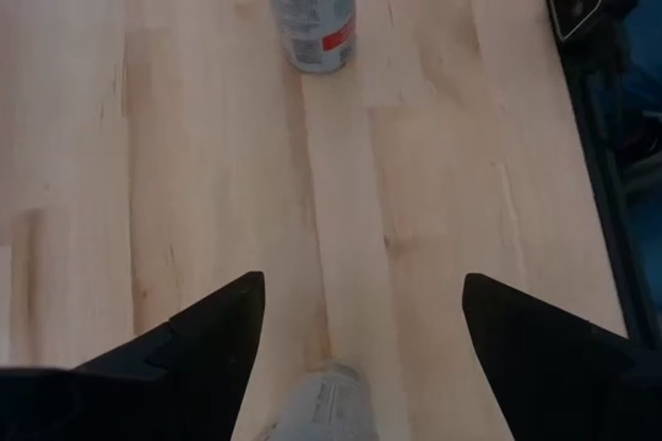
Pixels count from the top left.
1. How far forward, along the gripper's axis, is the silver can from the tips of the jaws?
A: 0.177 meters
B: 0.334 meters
A
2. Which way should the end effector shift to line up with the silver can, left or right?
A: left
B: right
A
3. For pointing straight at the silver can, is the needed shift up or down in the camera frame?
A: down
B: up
B
